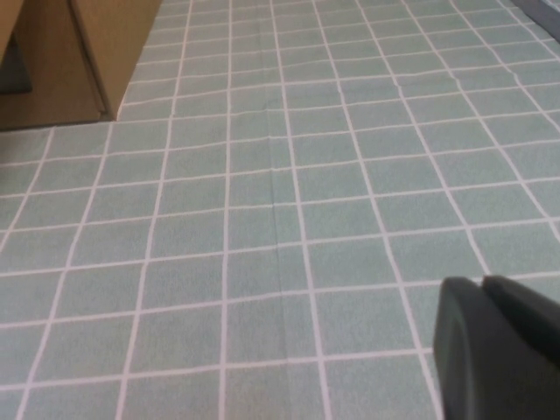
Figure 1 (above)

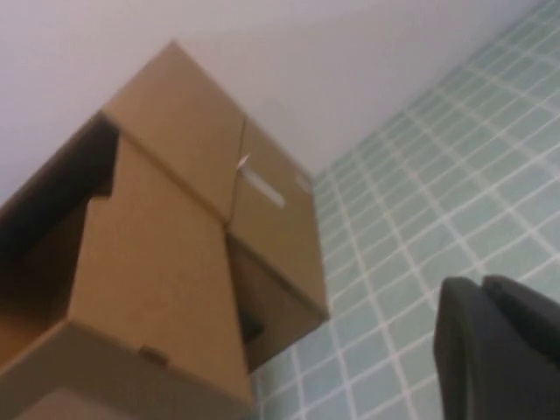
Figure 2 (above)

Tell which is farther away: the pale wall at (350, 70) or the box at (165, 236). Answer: the pale wall
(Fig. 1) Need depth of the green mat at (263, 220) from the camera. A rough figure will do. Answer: 0.34 m
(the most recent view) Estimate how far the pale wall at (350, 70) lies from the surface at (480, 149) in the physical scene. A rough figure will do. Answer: 0.25 m
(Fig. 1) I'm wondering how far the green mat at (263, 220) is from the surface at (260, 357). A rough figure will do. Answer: 0.10 m
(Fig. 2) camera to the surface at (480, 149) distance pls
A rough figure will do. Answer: 0.55 m
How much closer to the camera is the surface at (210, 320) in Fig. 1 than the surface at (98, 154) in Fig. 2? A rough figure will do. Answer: 0.21 m
